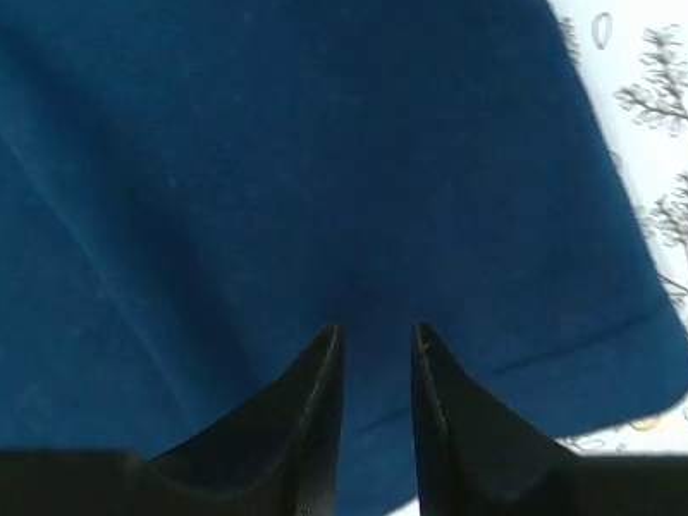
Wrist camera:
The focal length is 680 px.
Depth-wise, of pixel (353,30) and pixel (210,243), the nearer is pixel (353,30).
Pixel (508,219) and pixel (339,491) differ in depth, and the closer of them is pixel (508,219).
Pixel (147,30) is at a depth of 13.6 cm.
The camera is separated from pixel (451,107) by 14.2 cm.
